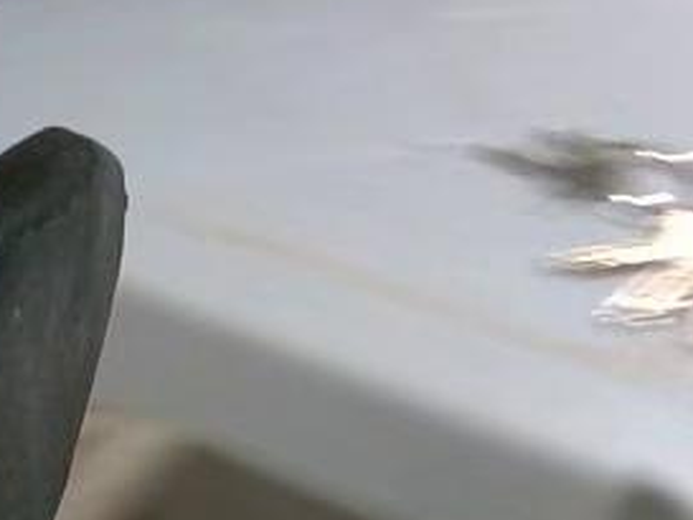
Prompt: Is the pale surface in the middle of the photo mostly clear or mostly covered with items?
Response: Mostly clear.

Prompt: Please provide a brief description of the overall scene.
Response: A pale grey surface fills most of the view, with its edge running diagonally across the lower part of the photo and a brownish area beyond it. A dark, rounded gripper finger stands at the left, while blurred, shiny pale shapes and a darker smudge appear at the right. Much of the scene is softened by blur.

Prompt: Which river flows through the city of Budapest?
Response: The Danube flows through Budapest.

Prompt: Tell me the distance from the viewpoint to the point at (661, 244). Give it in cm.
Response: 28

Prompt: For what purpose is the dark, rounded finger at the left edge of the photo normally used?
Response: It is normally used, as part of a gripper, to grasp and hold objects.

